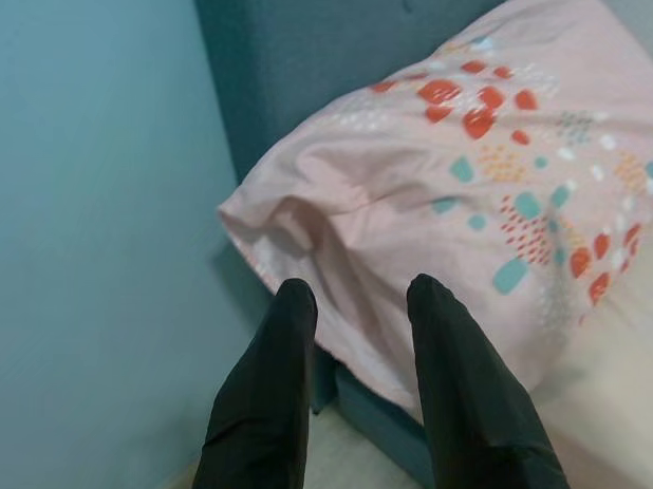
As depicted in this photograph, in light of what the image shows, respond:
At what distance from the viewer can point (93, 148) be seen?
0.383m

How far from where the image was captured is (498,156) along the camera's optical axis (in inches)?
16.24

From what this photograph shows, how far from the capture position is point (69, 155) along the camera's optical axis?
0.372 m

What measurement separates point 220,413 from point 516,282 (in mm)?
363

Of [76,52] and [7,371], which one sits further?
[7,371]

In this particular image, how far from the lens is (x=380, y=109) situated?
41.2 centimetres

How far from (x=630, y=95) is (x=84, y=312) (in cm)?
67.7

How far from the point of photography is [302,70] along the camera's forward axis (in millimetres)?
408

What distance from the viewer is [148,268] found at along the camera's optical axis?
491 mm

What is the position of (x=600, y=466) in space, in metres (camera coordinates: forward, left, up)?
(0.384, -0.245, -0.198)

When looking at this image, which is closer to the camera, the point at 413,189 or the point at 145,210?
the point at 413,189

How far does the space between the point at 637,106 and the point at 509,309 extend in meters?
0.340

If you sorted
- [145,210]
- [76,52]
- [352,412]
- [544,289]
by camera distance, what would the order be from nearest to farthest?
[76,52] → [544,289] → [145,210] → [352,412]

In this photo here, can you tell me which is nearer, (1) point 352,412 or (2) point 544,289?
(2) point 544,289

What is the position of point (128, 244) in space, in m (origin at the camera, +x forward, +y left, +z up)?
(0.456, 0.209, 0.000)

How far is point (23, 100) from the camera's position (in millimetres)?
328

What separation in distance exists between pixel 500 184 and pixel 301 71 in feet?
0.701

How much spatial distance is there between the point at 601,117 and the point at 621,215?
11.4cm

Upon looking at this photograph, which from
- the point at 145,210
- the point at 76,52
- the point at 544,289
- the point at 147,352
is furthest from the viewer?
the point at 147,352

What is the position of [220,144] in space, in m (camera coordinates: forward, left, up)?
(0.481, 0.118, 0.112)

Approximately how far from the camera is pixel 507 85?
1.503 ft

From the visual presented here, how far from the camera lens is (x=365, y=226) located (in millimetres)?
397

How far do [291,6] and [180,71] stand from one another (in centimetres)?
12.1
